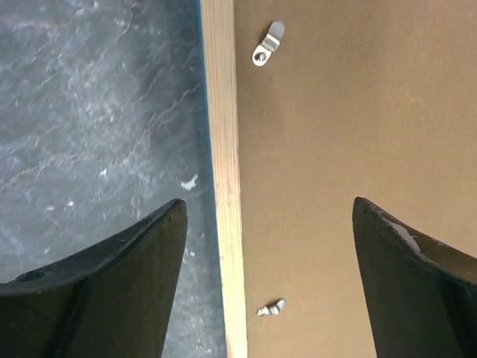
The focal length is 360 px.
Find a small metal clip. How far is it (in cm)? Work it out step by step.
Position in the image: (263, 51)
Edges: (255, 64), (282, 23)
Span in pixels = √((282 − 255)² + (64 − 23)²) = 49 px
Real span ≈ 2.4 cm
Depth = focal length × real span ÷ span in pixels = 360 × 2.4 ÷ 49 = 17.6 cm
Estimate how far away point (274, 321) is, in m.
0.26
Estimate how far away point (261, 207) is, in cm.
21.6
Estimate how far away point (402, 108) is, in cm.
21.2
